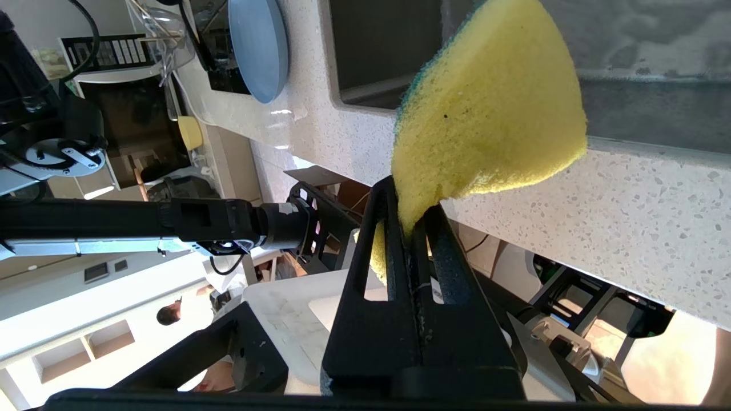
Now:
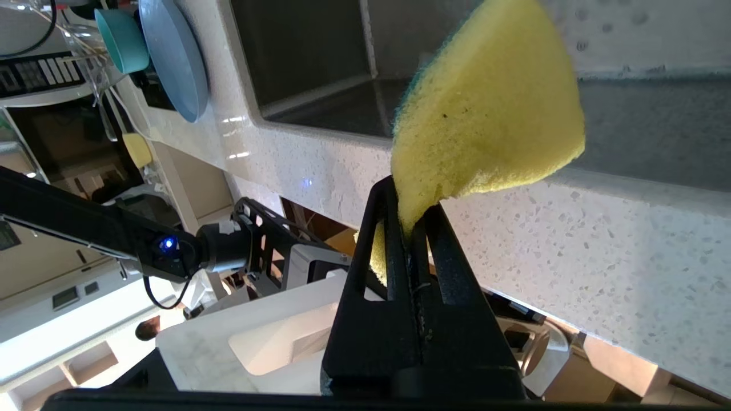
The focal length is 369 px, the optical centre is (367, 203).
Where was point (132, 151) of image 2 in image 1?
[185, 134]
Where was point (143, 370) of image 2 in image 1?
[232, 321]
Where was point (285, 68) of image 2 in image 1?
[367, 56]
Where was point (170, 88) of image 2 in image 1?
[246, 71]
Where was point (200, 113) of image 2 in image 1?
[276, 95]
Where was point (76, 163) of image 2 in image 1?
[133, 141]
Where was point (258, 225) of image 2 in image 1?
[314, 208]
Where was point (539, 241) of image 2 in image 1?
[657, 221]
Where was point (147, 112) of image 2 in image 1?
[207, 96]
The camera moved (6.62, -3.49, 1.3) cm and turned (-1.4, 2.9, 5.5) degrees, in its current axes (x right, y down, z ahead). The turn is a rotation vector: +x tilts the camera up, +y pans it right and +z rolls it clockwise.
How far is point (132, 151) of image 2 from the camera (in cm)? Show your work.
Same point in image 1: (185, 134)
Lens distortion: small
Without the rotation = (185, 134) rotated by (1.4, -2.9, -5.5) degrees = (154, 142)
Disparity in x = 154 - 132 = 22 px
Pixels from centre = 154 - 367 = -213 px
Depth = (focal length * move right - pixels from centre * move ahead) / disparity = (369 * 6.62 - (-213) * 1.3) / 22 = (2442.78 - (-276.9)) / 22 = 2719.68 / 22 = 123.6 cm
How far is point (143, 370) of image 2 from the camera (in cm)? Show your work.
Same point in image 1: (232, 321)
Lens distortion: small
Without the rotation = (232, 321) rotated by (1.4, -2.9, -5.5) degrees = (223, 327)
Disparity in x = 223 - 143 = 80 px
Pixels from centre = 223 - 367 = -144 px
Depth = (focal length * move right - pixels from centre * move ahead) / disparity = (369 * 6.62 - (-144) * 1.3) / 80 = (2442.78 - (-187.2)) / 80 = 2629.98 / 80 = 32.9 cm
